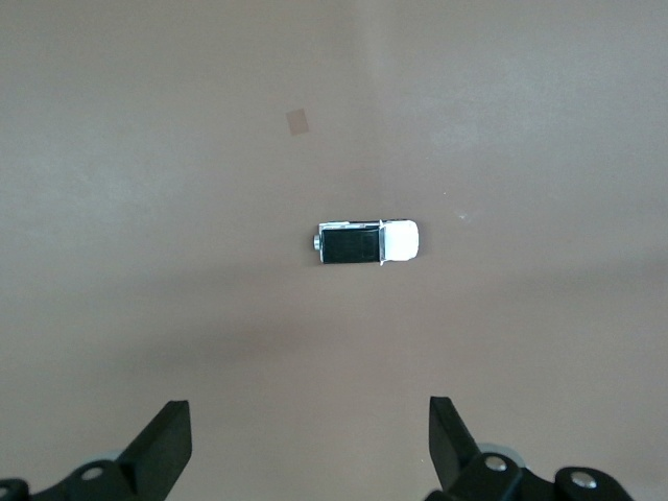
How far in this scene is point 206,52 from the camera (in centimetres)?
50.4

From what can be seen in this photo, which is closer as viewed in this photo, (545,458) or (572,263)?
(572,263)

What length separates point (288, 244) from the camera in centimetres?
54.5

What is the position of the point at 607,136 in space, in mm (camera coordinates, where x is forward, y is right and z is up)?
(509, 344, 151)

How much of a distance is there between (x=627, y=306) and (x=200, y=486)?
0.669 metres

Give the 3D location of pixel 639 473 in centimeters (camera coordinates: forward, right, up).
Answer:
(58.8, 44.2, -31.9)

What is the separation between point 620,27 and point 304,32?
385 mm

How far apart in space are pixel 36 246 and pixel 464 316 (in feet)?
1.963

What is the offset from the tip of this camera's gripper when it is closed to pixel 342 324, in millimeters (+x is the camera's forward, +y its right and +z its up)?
(397, 18, -33)

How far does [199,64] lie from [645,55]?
1.807ft

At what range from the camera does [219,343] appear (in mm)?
570

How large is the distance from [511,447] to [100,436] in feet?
1.999

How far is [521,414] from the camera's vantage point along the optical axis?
22.73 inches

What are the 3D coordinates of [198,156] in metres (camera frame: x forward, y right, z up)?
(0.527, -0.181, 0.129)

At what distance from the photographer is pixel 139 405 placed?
0.589 m

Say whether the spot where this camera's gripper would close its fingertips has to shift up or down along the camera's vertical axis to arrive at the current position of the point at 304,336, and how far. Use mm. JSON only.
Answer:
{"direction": "down", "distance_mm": 52}

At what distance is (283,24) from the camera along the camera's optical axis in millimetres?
496

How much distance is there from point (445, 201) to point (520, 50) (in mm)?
204

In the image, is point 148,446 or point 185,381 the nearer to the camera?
point 148,446

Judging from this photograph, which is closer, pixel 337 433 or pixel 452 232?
pixel 452 232

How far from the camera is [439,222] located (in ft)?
1.754

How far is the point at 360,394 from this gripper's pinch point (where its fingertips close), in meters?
0.438

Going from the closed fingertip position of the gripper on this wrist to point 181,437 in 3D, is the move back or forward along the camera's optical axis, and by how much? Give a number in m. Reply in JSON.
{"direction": "back", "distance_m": 0.021}

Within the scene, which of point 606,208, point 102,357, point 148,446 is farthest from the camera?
point 102,357

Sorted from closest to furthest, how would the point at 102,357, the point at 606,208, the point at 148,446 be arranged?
1. the point at 148,446
2. the point at 606,208
3. the point at 102,357

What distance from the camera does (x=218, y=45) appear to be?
50.2cm

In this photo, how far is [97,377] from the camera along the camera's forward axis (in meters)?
0.583
